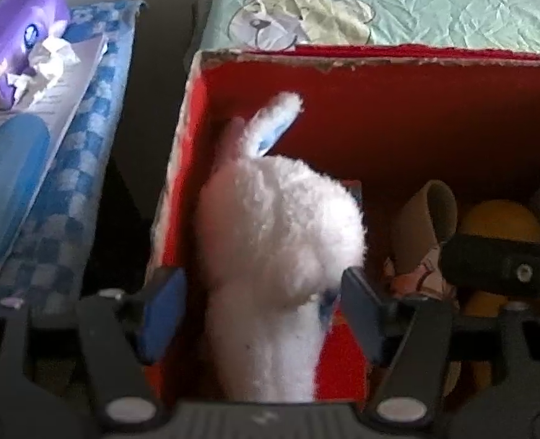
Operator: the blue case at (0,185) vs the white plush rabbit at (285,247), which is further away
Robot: In terms of distance to the camera, between the blue case at (0,185) and the white plush rabbit at (285,247) the larger belongs to the blue case.
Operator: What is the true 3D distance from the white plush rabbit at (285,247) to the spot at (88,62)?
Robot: distance from the white plush rabbit at (285,247) to the spot at (88,62) is roughly 36.7 cm
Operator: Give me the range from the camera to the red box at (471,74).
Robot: The camera is separated from the red box at (471,74) by 21.5 cm.
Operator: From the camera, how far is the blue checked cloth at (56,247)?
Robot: The blue checked cloth at (56,247) is at a depth of 32.7 cm.
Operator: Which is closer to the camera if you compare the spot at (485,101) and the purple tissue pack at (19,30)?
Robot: For the spot at (485,101) versus the purple tissue pack at (19,30), closer to the camera is the spot at (485,101).
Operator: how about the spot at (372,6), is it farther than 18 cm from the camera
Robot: Yes
